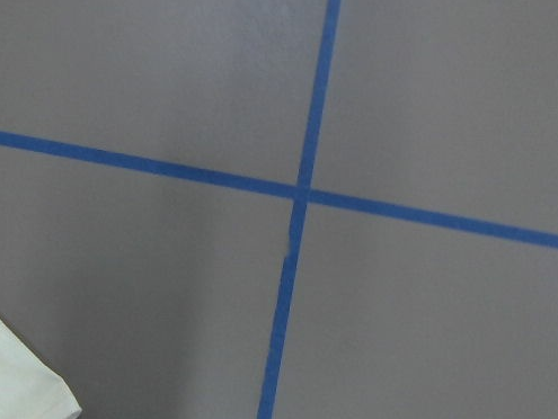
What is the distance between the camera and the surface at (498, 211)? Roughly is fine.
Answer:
Approximately 15 in.
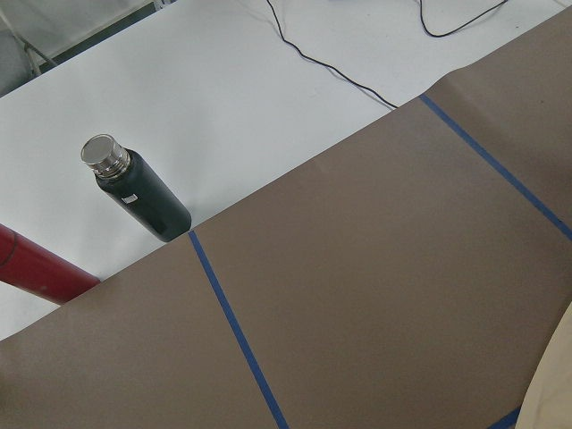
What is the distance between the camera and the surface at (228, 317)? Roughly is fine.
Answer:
Approximately 21 in.
